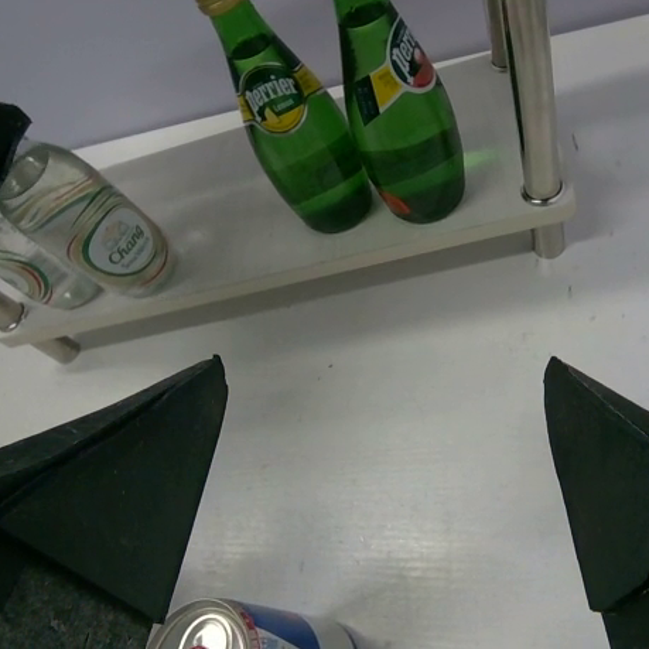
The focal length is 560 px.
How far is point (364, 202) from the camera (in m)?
0.416
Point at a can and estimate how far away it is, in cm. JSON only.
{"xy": [207, 624], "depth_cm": 23.0}
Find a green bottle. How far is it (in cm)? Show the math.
Pixel: (297, 129)
Endpoints: (242, 113), (318, 81)
Size in pixels = √((318 - 242)² + (113 - 81)²) = 82 px
Actual size ≈ 5.1 cm
Distance = focal length · actual size / size in pixels = 560 · 5.1 / 82 = 34.8 cm
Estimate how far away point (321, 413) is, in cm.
42.2
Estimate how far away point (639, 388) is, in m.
0.366
